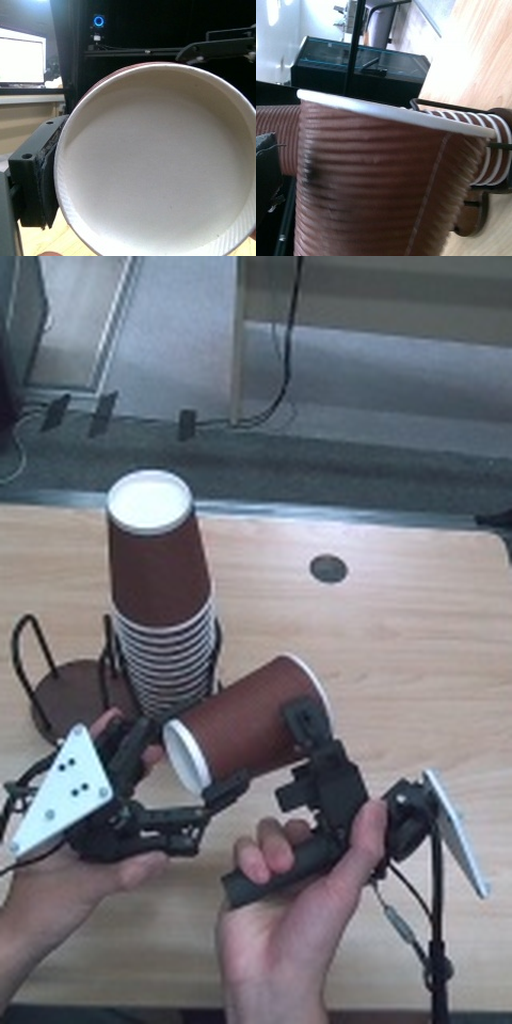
How far does the camera sit from the cup at 373,187?
a. 0.081 m
b. 0.038 m
-> a
depth of pixel 482,194
a. 0.311 m
b. 0.172 m
-> a
how far is pixel 412,37 from the cup at 373,187 in real life
a. 2.915 m
b. 13.110 m
c. 4.812 m
d. 7.942 m
-> a
